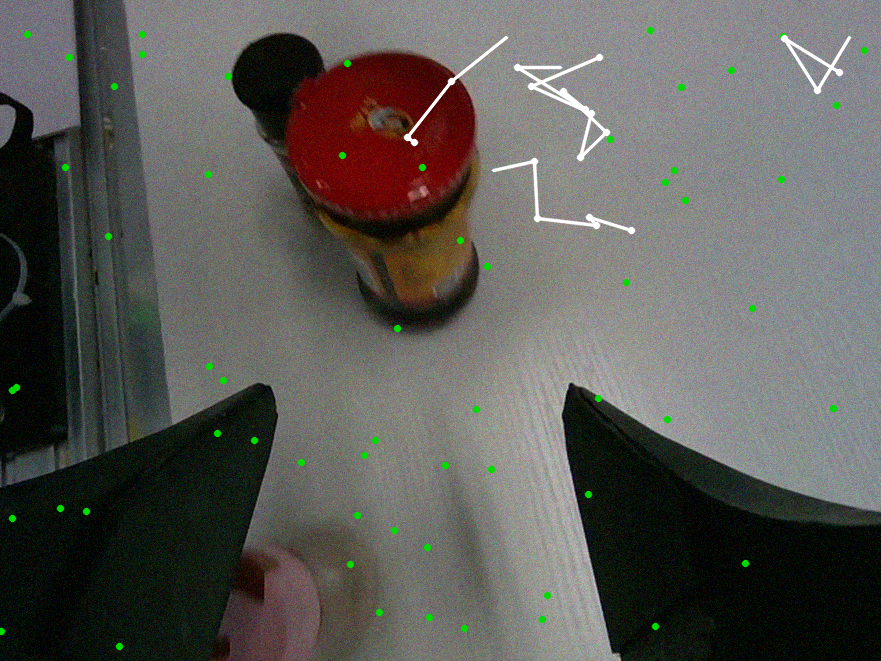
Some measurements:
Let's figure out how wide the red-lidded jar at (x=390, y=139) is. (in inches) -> Maybe 2.5 in.
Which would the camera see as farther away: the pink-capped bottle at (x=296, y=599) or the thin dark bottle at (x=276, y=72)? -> The farther one is the thin dark bottle.
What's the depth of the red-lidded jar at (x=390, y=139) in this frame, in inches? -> Somewhere near 7.1 in.
